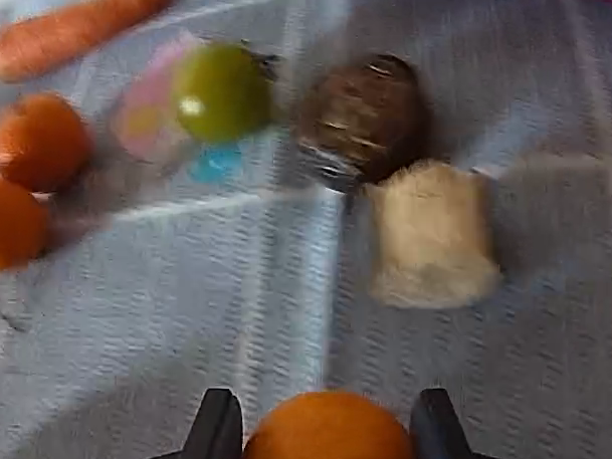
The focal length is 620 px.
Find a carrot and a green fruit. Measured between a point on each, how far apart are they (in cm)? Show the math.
Carrot: at (33, 45), depth: about 25.9 cm
Green fruit: at (217, 90), depth: about 18.9 cm
Offset in the image plane: about 11.3 cm
Depth offset = 25.9 - 18.9 = 7.0 cm
Distance = sqrt(offset in the image plane^2 + depth offset^2) = sqrt(11.3^2 + 7.0^2) = 13.3 cm
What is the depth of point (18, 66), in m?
0.263
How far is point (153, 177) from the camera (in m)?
0.215
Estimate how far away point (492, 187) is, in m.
0.168
